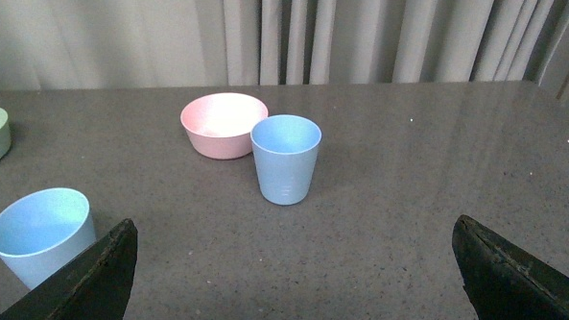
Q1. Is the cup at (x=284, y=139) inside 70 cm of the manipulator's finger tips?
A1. yes

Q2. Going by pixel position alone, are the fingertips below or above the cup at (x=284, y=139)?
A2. below

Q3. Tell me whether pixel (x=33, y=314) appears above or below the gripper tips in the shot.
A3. below

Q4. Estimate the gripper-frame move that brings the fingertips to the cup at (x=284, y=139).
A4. right by 1.7 cm, then down by 15.6 cm, then forward by 32.0 cm

